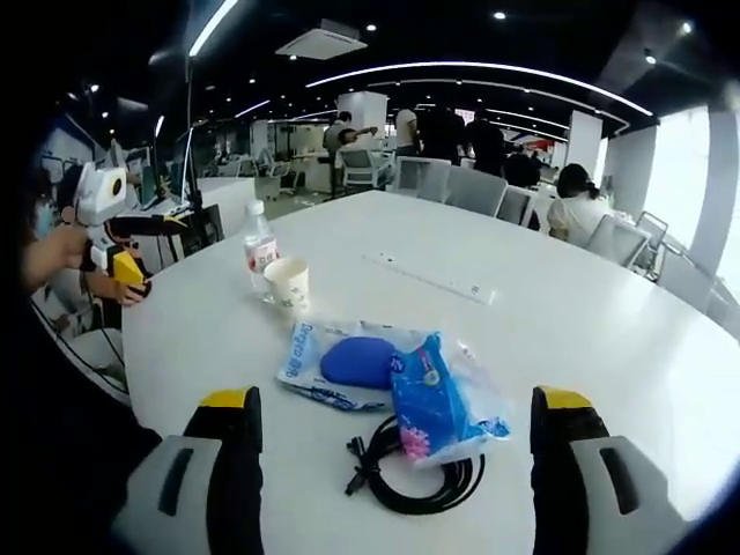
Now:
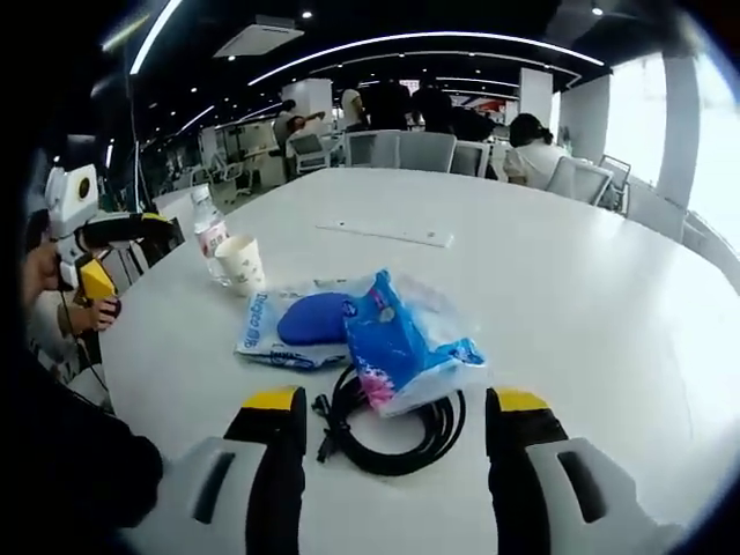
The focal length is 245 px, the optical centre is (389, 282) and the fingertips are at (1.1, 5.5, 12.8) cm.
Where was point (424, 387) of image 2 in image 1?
[457, 451]
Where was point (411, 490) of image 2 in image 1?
[423, 529]
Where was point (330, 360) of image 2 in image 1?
[369, 405]
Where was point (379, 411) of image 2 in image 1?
[414, 464]
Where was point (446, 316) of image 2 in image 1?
[487, 393]
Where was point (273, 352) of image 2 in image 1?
[314, 387]
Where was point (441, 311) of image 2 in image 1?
[483, 388]
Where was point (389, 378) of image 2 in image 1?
[426, 437]
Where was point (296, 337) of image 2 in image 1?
[339, 376]
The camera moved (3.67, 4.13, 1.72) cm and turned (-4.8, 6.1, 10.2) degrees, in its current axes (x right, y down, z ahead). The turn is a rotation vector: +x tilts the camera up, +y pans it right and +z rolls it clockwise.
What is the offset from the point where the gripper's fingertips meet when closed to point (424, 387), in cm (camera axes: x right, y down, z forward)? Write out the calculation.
In image 1: (457, 451)
Lens distortion: too large to triangulate
Estimated depth ≈ 16.2 cm
Right of the camera ≈ 2.5 cm
Down from the camera ≈ 7.5 cm
From the fingertips = (right, down, depth) - fingertips = (2.5, 7.5, 16.2) - (1.1, 5.5, 12.8) = (1.4, 2.0, 3.4) cm
Between the fingers? no
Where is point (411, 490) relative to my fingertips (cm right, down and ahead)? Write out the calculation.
In image 1: (423, 529)
Lens distortion: too large to triangulate
Estimated depth ≈ 14.5 cm
Right of the camera ≈ 1.8 cm
Down from the camera ≈ 17.1 cm
From the fingertips = (right, down, depth) - fingertips = (1.8, 17.1, 14.5) - (1.1, 5.5, 12.8) = (0.7, 11.6, 1.7) cm
Between the fingers? no
